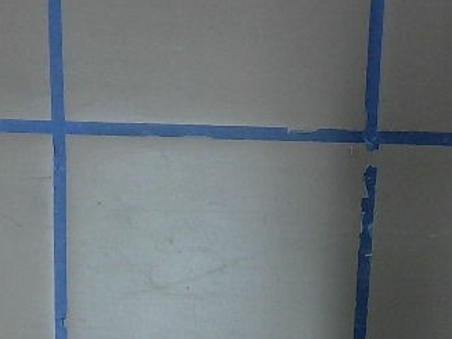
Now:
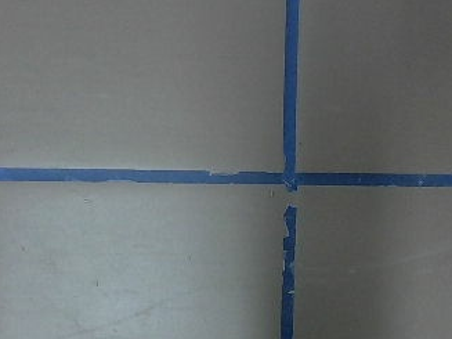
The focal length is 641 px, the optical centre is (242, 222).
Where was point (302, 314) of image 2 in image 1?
[378, 278]
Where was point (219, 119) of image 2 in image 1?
[299, 74]
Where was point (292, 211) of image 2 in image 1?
[372, 170]
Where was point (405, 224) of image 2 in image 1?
out of view
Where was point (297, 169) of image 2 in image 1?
[379, 127]
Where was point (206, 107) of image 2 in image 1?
[286, 61]
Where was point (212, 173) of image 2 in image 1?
[290, 130]
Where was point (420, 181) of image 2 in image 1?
out of view
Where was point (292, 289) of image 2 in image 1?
[369, 252]
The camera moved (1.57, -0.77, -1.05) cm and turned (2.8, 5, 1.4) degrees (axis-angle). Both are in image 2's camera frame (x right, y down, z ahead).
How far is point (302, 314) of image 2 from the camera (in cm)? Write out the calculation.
Same point in image 1: (378, 278)
Lens distortion: small
Corrected for the turn = (378, 278) rotated by (-2.8, -5, -1.4) degrees = (323, 306)
Parallax in x = 323 − 302 = 21 px
Pixels from centre = 323 − 242 = 81 px
Depth = (focal length × move right − pixels from centre × move ahead) ÷ parallax = (641 × 1.57 − 81 × (-1.05)) ÷ 21 = (1006.37 − (-85.05)) ÷ 21 = 1091.42 ÷ 21 = 52.0 cm
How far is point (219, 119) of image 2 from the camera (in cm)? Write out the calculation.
Same point in image 1: (299, 74)
Lens distortion: small
Corrected for the turn = (299, 74) rotated by (-2.8, -5, -1.4) degrees = (239, 107)
Parallax in x = 239 − 219 = 20 px
Pixels from centre = 239 − 242 = -3 px
Depth = (focal length × move right − pixels from centre × move ahead) ÷ parallax = (641 × 1.57 − (-3) × (-1.05)) ÷ 20 = (1006.37 − 3.15) ÷ 20 = 1003.22 ÷ 20 = 50.2 cm
